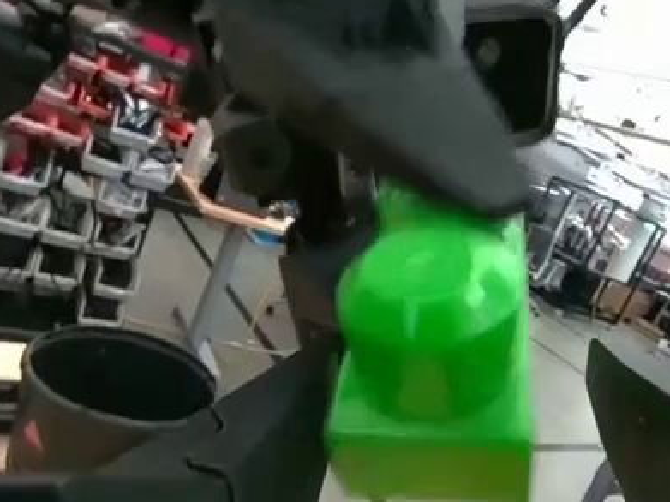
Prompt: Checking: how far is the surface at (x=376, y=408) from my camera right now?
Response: about 8.3 cm

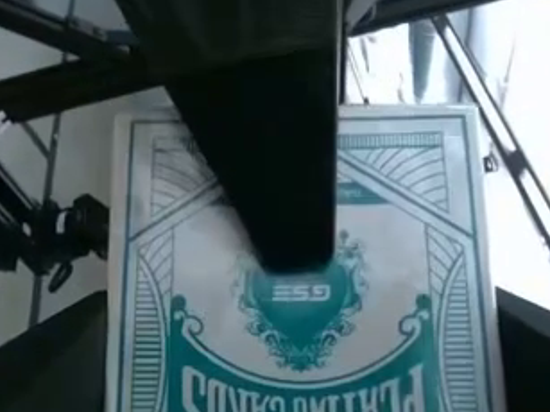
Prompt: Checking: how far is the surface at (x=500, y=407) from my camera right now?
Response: about 9.6 cm

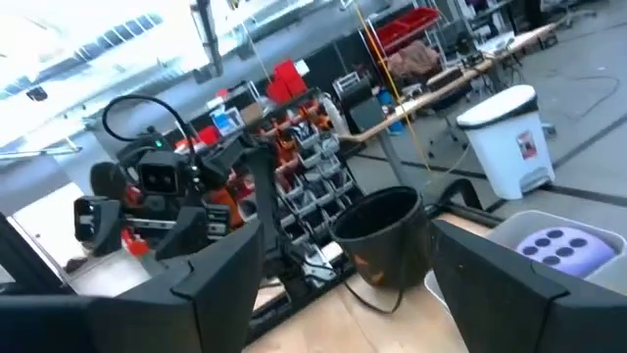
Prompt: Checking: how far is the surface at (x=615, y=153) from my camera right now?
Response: about 192.7 cm

